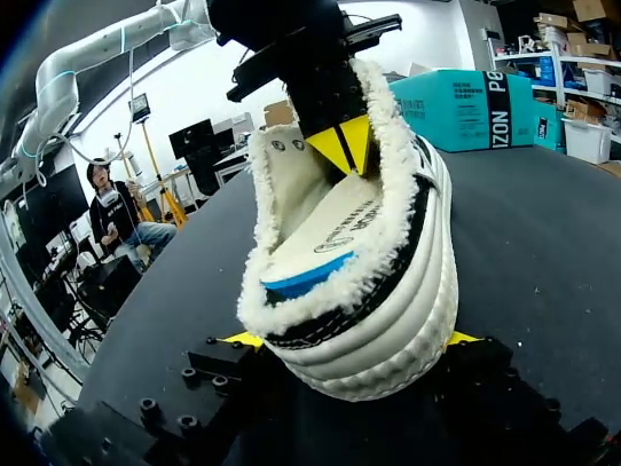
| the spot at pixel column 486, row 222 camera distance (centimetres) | 15.5 |
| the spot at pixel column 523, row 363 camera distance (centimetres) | 6.1 |
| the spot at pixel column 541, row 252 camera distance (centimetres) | 10.7 |
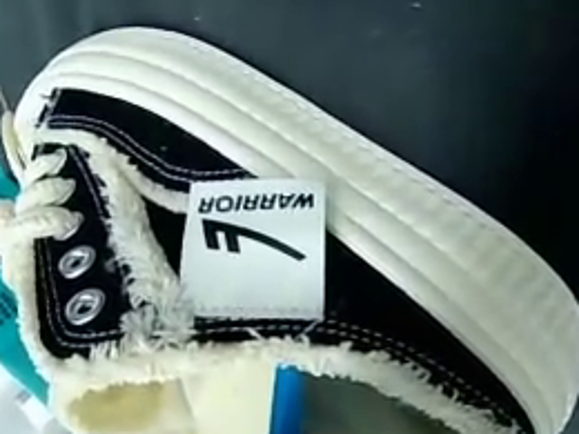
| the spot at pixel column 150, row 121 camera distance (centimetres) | 13.9 |
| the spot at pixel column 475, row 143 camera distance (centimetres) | 11.0 |
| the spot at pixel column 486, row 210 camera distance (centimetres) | 11.8 |
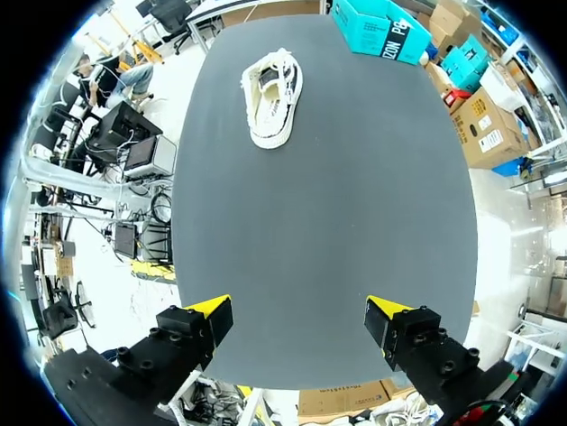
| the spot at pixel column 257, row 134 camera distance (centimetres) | 32.8 |
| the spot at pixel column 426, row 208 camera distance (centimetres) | 30.0 |
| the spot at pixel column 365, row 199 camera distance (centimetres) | 31.6 |
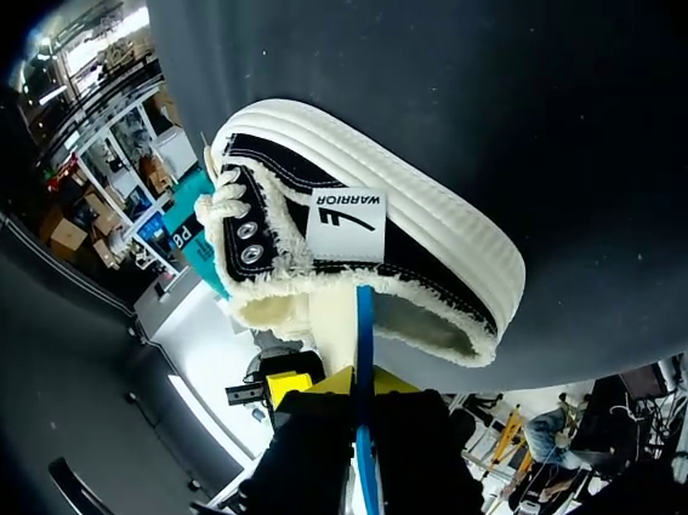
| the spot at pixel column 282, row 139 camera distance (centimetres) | 13.2 |
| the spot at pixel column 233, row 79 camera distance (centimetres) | 17.3 |
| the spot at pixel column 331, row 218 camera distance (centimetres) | 10.6 |
